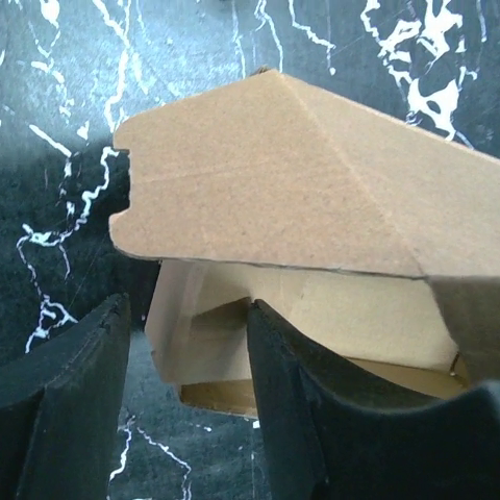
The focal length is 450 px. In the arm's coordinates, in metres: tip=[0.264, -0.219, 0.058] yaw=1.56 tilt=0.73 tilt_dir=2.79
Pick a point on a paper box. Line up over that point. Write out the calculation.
Paper box: pixel (375, 214)
Where the gripper would land: (186, 307)
Offset right in the picture ≈ 0.023 m
Offset up in the picture ≈ 0.036 m
Picture right, in the arm's axes = (cos(yaw), sin(yaw)) = (cos(1.56), sin(1.56)) = (0.011, 1.000)
Picture up, in the arm's axes = (-sin(yaw), cos(yaw)) = (-1.000, 0.011)
Move = offset right × picture right + offset up × picture up = 0.023 × (0.011, 1.000) + 0.036 × (-1.000, 0.011) = (-0.036, 0.023) m
New position = tip + move = (0.264, -0.219) + (-0.036, 0.023) = (0.228, -0.196) m
Distance to move = √((-0.036)² + 0.023²) = 0.043 m
Lined up to begin with (within 0.02 m)? 0.043 ≥ 0.02, so no
